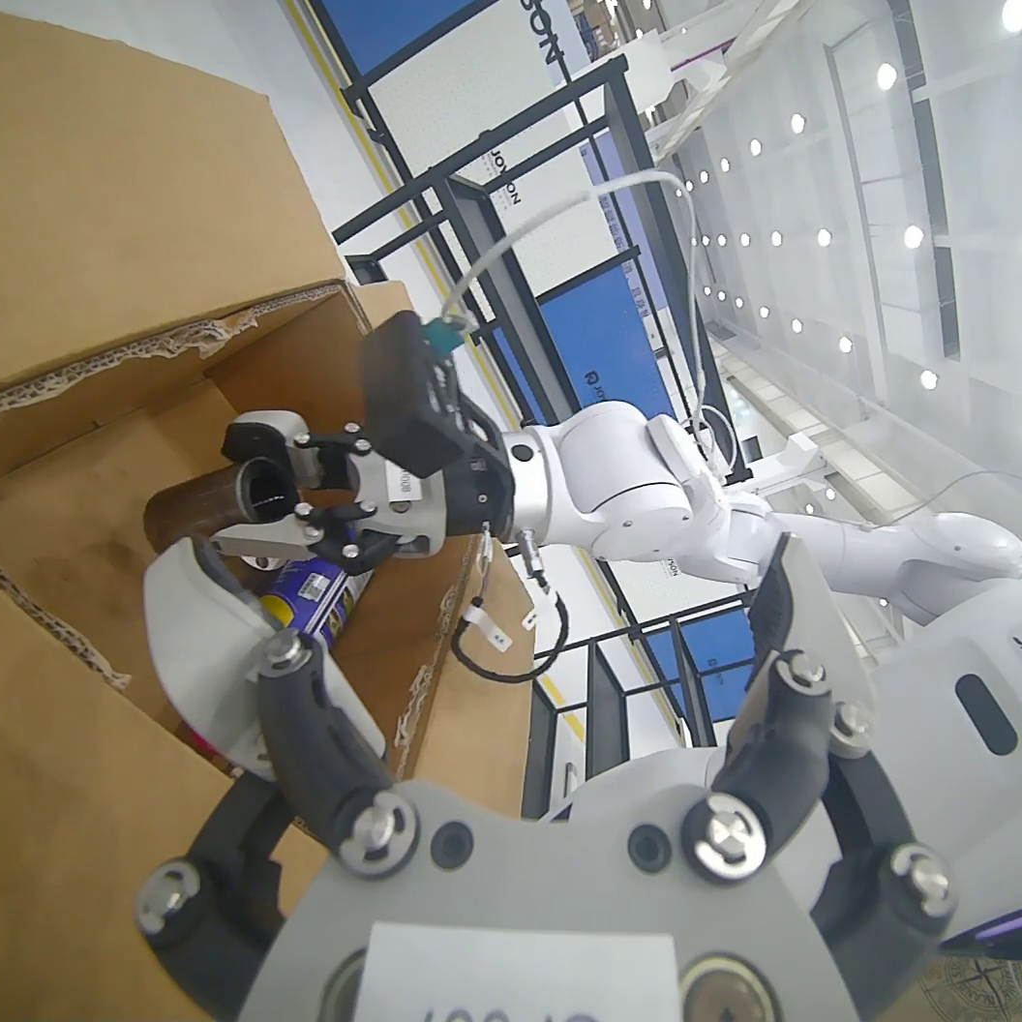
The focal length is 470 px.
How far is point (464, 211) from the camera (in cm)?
84.0
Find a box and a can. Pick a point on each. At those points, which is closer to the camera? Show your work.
Box: at (152, 264), depth ≈ 17.7 cm
Can: at (312, 597), depth ≈ 33.4 cm
Depths: 17.7 < 33.4
Answer: box
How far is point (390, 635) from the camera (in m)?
0.340
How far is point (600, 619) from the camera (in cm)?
342.8
